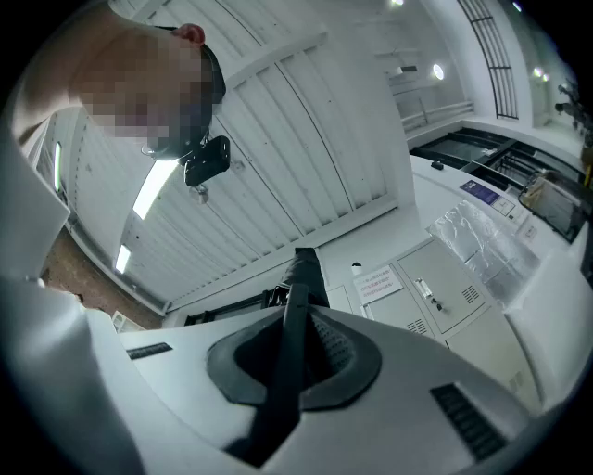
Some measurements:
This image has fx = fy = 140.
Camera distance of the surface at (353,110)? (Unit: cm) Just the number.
102.1
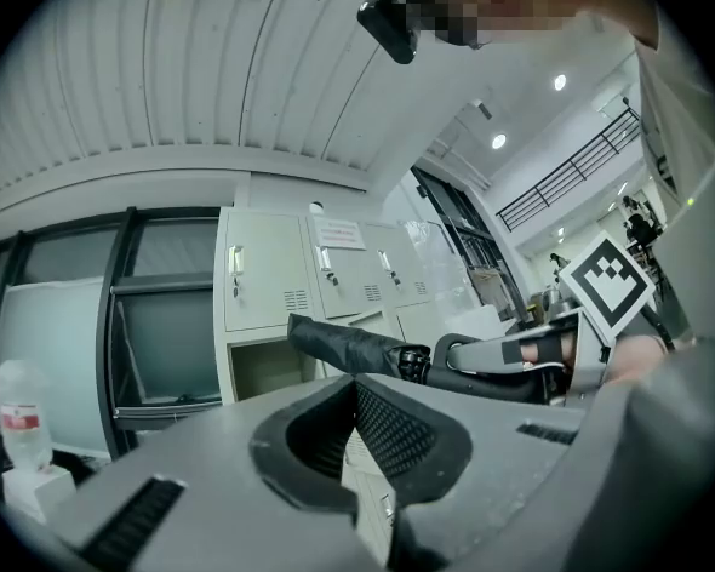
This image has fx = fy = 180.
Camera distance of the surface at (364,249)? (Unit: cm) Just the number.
76.7
